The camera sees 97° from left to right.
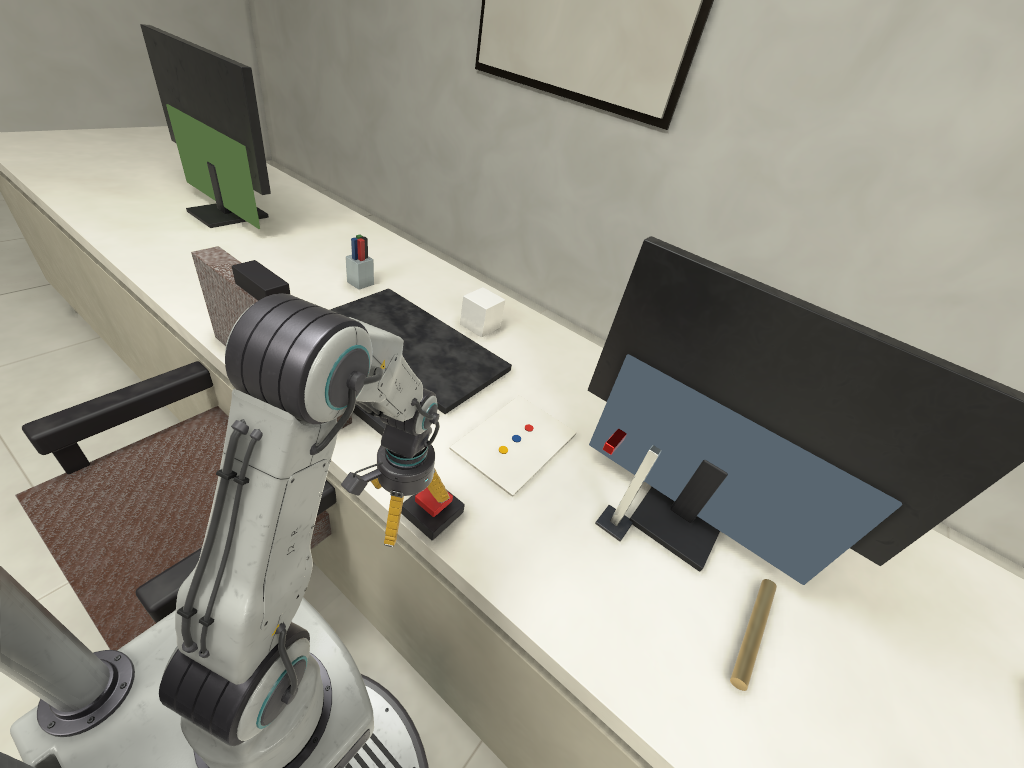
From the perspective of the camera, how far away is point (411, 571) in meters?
0.925

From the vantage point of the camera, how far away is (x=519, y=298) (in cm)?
316.0

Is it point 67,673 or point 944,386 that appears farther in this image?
point 944,386

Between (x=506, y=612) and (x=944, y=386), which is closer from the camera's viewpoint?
(x=944, y=386)

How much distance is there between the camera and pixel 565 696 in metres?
0.753

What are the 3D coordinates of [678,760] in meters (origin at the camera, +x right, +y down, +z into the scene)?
(0.236, 0.534, 0.646)

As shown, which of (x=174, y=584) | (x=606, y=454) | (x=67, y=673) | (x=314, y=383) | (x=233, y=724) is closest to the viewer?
(x=314, y=383)

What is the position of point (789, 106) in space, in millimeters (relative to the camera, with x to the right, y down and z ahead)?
(1154, -1154, 1894)

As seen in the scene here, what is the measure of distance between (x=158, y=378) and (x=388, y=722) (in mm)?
991

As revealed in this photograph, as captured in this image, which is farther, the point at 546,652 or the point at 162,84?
the point at 162,84

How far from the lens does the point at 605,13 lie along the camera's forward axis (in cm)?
211.2

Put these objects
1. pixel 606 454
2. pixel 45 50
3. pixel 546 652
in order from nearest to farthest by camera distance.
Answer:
pixel 546 652 → pixel 606 454 → pixel 45 50

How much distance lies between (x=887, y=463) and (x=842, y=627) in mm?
376

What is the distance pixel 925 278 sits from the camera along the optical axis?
1.867m

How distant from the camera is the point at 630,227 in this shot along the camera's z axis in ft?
8.267

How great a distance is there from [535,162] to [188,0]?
2.975 m

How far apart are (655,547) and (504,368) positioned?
1.887 ft

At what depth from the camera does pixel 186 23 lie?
133.02 inches

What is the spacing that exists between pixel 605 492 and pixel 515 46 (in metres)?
2.499

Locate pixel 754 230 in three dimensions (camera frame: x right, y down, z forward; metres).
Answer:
(1.152, -0.729, 2.164)

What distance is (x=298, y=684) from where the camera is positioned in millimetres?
482

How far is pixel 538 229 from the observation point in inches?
113.54

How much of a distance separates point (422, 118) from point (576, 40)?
48.81 inches
